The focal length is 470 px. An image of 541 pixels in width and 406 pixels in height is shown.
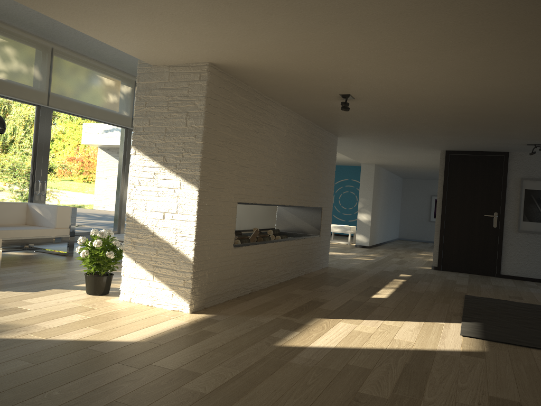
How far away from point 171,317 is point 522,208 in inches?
233

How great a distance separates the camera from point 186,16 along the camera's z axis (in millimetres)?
2732

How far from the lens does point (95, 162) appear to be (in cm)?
810

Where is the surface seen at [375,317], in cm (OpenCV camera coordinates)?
(89, 102, 395)

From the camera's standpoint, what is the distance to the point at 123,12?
2.75m

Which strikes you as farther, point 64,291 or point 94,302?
point 64,291

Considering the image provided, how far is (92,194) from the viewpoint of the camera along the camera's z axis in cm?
808

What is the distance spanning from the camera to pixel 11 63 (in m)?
6.48

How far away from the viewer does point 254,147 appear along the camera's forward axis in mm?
4477

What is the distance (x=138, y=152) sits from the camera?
388 cm

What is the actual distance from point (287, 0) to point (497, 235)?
6.20m

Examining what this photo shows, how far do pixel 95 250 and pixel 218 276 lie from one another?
1.07 meters

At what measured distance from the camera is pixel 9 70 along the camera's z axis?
6454 millimetres

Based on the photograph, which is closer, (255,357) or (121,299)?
(255,357)

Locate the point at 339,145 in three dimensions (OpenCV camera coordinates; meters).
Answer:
(1.18, -0.88, 7.95)

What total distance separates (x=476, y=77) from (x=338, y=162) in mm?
10096

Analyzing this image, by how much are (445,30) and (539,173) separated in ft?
17.8

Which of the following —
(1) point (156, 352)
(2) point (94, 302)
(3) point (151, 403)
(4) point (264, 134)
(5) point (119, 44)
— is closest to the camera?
(3) point (151, 403)

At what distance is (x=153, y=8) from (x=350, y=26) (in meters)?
1.13

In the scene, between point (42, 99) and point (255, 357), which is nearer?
point (255, 357)

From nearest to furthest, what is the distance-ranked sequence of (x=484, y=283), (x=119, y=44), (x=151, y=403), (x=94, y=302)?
(x=151, y=403) < (x=119, y=44) < (x=94, y=302) < (x=484, y=283)

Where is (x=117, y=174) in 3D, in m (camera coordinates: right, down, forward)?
(-2.82, -0.41, 8.60)

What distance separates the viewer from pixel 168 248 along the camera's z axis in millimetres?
3718
